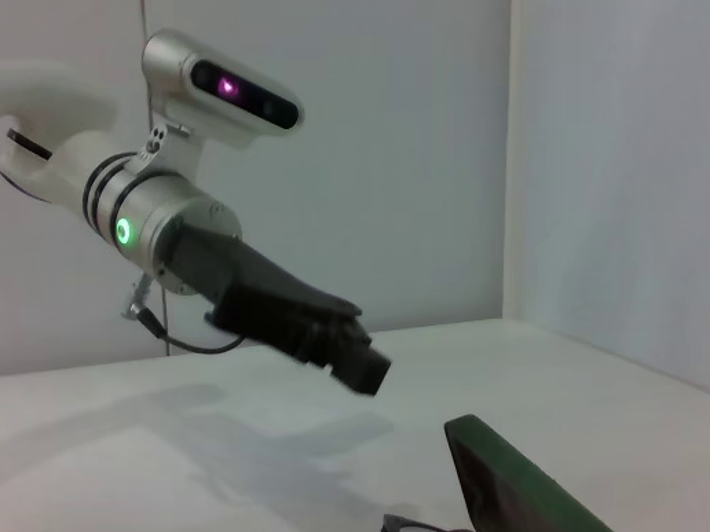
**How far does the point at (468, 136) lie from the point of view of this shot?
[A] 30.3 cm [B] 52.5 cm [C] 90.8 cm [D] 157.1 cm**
C

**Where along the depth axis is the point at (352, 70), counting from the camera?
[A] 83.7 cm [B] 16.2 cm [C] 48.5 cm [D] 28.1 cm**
A

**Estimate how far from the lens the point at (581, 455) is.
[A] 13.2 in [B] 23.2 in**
B

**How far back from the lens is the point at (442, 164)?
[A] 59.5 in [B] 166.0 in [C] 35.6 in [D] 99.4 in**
C

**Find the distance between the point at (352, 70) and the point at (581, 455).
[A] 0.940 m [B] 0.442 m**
B

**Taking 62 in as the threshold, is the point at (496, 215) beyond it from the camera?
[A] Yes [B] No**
B

